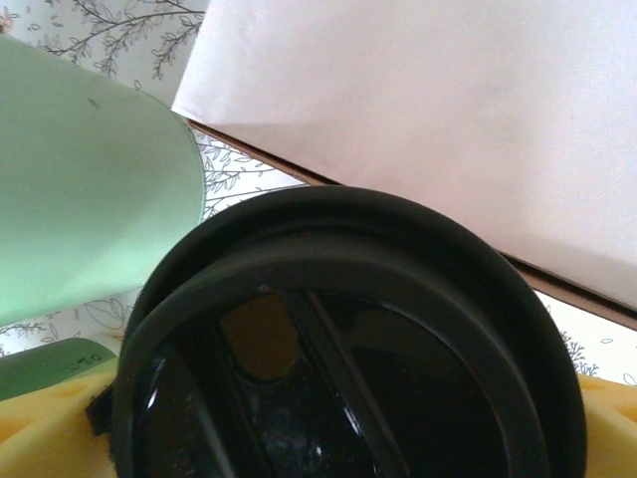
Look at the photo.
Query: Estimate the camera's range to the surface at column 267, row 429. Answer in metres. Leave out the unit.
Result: 0.065
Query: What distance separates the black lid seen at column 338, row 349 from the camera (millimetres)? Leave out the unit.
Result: 58
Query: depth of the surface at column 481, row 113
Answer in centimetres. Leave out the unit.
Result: 12.9
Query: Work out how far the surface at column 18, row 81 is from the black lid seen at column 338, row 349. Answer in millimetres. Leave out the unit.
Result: 117
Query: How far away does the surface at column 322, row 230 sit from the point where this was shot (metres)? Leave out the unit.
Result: 0.066
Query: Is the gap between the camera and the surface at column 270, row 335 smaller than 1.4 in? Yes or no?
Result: No
